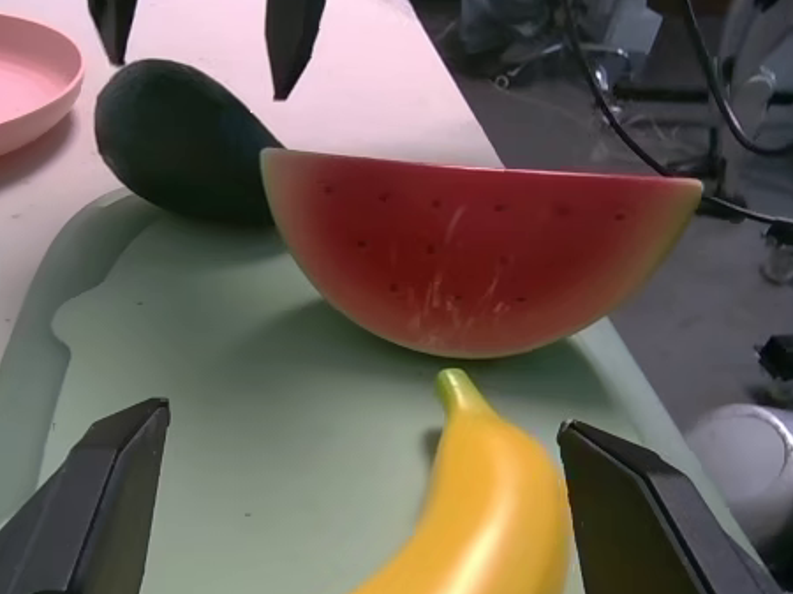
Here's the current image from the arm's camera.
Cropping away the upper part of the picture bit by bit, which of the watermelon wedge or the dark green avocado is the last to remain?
the watermelon wedge
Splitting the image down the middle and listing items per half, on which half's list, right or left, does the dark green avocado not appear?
right
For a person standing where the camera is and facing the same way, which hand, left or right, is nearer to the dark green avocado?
left
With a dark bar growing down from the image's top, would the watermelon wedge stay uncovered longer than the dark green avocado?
yes
